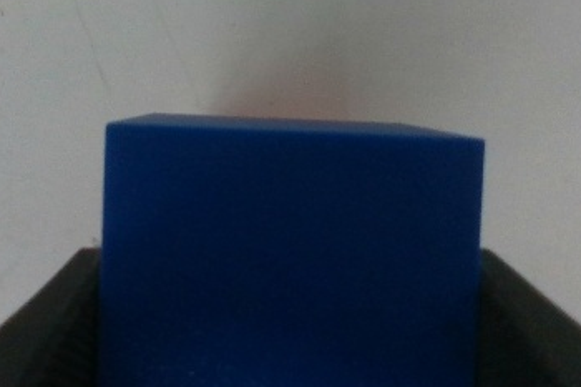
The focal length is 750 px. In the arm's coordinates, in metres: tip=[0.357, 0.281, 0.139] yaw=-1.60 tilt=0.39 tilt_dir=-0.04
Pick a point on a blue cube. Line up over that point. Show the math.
Blue cube: at (292, 259)
Where the gripper would land: (269, 324)
Error right in the picture ~ 0.002 m
Error up in the picture ~ 0.013 m
Picture right, in the arm's axes = (cos(yaw), sin(yaw)) = (cos(-1.60), sin(-1.60)) = (-0.029, -1.000)
Picture up, in the arm's axes = (-sin(yaw), cos(yaw)) = (1.000, -0.029)
Move = error right * picture right + error up * picture up = 0.002 * (-0.029, -1.000) + 0.013 * (1.000, -0.029) = (0.013, -0.002) m
Target = tip + move = (0.357, 0.281) + (0.013, -0.002) = (0.370, 0.279) m
Distance to move = sqrt(0.013**2 + (-0.002)**2) = 0.013 m
Lined up to begin with (within 0.02 m)? 0.013 < 0.02, so yes
